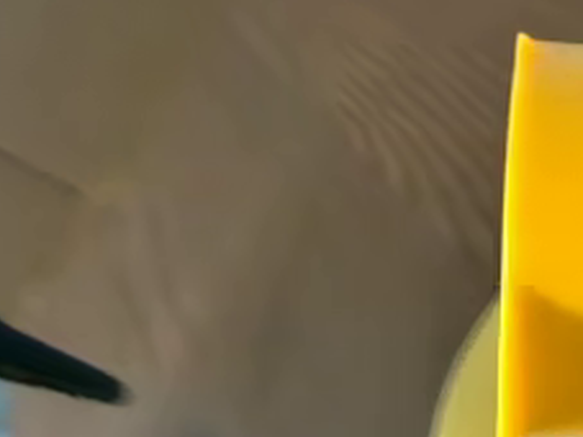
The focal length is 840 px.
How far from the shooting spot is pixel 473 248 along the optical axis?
423 millimetres

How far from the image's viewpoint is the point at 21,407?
0.880 metres

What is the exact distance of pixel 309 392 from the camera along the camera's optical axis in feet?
1.596

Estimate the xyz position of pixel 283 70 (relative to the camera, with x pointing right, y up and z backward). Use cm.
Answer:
(-0.3, 12.8, -75.0)

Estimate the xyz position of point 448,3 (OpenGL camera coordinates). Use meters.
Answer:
(0.108, 0.147, -0.569)

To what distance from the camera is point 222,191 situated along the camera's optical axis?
0.732 m

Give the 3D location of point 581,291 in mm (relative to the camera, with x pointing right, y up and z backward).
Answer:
(34, -9, -95)

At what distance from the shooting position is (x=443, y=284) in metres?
0.432

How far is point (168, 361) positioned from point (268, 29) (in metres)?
0.339

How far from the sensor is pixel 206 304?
652 mm

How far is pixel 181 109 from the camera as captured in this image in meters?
0.930

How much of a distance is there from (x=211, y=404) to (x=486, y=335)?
340mm

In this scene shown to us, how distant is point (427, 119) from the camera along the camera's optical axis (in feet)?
1.706

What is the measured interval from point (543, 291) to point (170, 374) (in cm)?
57.4

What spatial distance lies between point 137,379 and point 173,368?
0.055 metres

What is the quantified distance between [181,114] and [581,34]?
55.5 centimetres

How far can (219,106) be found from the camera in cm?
83.9

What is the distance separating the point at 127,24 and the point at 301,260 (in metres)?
0.470
